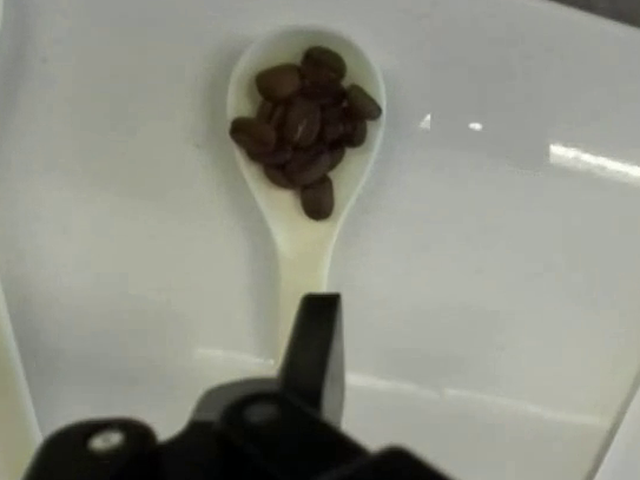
depth reading for the bench @ (116, 135) (cm): 20.8
pixel (90, 361) distance from viewpoint (cm): 22.9
depth to pixel (199, 256) (cm): 22.1
